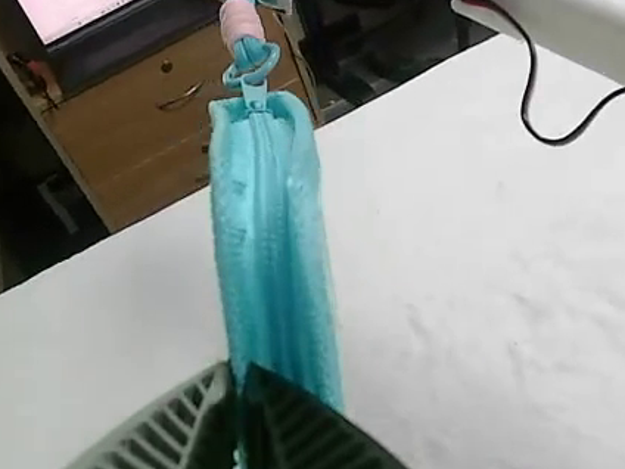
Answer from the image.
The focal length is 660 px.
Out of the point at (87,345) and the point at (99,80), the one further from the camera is the point at (99,80).
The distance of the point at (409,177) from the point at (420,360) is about 16.5 centimeters.
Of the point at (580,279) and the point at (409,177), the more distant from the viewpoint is the point at (409,177).
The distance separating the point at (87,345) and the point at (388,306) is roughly 24.4 centimeters.
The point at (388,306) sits 42.0 centimeters from the camera.
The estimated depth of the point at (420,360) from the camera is 38.3 centimeters.
